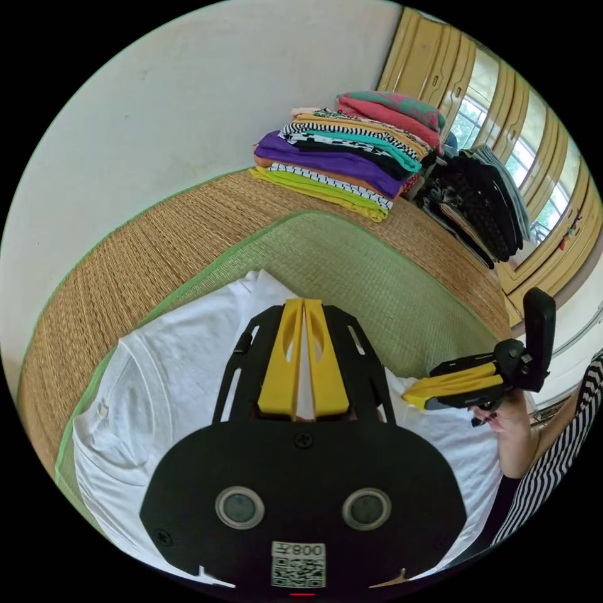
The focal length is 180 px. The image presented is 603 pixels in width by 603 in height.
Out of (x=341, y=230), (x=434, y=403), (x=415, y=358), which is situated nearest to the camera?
(x=434, y=403)

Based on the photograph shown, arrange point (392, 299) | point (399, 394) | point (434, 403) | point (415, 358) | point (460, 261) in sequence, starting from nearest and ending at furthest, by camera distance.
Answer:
point (434, 403) → point (399, 394) → point (415, 358) → point (392, 299) → point (460, 261)

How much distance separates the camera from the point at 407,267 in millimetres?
302

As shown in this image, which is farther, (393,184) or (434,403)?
(393,184)

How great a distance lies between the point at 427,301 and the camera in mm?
267

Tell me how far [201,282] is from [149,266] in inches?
4.02

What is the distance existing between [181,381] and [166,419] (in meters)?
0.043

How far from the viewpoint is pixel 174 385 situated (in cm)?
13.6

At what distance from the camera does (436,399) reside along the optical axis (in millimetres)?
136

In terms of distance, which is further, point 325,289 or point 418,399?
point 325,289

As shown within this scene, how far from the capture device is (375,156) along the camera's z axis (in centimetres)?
26.8

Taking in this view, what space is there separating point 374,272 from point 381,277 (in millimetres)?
14

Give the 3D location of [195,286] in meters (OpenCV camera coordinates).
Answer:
(-0.139, -0.026, 0.200)

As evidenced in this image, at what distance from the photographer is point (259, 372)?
72 mm

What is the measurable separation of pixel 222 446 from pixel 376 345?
202 mm

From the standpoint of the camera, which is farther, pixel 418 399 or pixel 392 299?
pixel 392 299

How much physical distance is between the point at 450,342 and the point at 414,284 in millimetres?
121

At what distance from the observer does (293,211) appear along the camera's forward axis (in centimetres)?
31.7

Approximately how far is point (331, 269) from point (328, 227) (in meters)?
0.106

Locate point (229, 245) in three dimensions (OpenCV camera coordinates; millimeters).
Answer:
(-112, -91, 241)

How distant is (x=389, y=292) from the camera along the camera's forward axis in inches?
10.14

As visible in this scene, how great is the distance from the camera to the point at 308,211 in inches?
12.77

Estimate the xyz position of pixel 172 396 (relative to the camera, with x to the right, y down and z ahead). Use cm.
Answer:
(-12.9, 8.7, 13.0)
